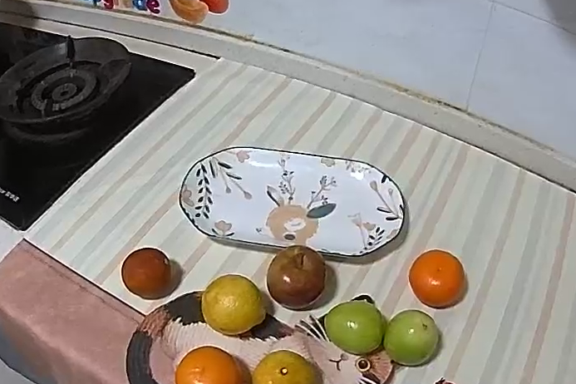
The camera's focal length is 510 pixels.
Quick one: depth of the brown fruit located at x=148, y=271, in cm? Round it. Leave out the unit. 54
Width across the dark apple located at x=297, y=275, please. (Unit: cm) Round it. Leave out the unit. 6
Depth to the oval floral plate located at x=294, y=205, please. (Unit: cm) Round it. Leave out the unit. 64
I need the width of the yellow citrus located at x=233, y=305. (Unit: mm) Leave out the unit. 63
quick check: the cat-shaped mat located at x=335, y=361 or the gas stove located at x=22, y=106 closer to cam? cat-shaped mat
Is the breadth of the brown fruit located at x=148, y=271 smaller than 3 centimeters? No
